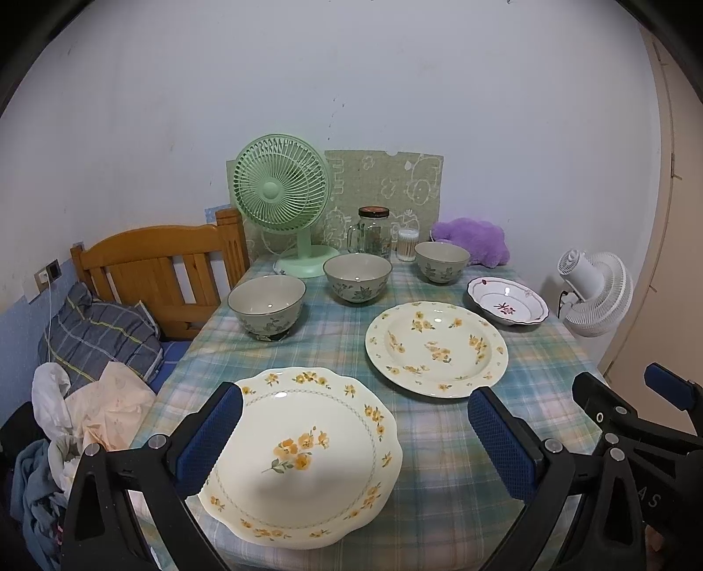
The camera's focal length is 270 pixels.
In this image, the green fan @ [281, 193] is behind the wavy-edged plate @ [308, 457] by roughly 9 in.
From the lens, the jar @ [372, 233] is about 23 in away.
Comparing how far the point at [393, 79] and the big round plate @ [437, 349] are from the camera, the nearer is the big round plate @ [437, 349].
The 3D distance between the green fan @ [281, 193] and the counter @ [444, 475] comes to 20 in.
Between the red flower @ [505, 308] and the counter @ [444, 475], the one that lies farther from the camera is the red flower.
